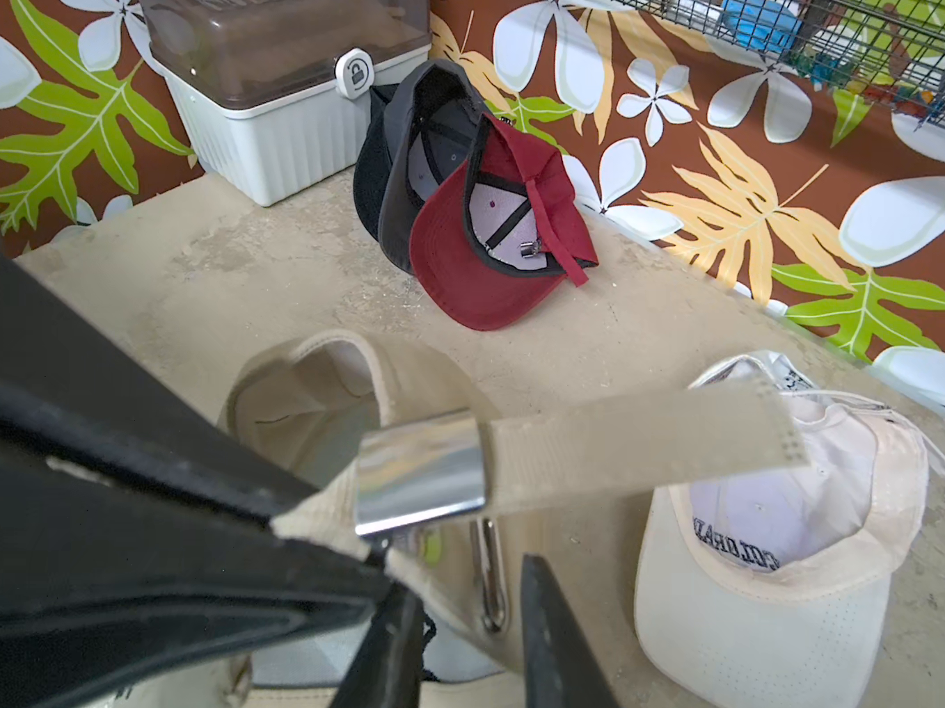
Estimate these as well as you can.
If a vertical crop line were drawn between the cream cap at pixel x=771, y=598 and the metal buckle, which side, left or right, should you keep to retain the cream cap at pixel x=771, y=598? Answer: Right.
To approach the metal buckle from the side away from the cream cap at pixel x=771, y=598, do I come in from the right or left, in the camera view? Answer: Left.
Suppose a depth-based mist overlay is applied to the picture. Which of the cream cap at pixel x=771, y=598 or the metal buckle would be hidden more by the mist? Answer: The cream cap.
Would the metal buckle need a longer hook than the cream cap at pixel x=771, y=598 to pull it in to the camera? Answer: No.
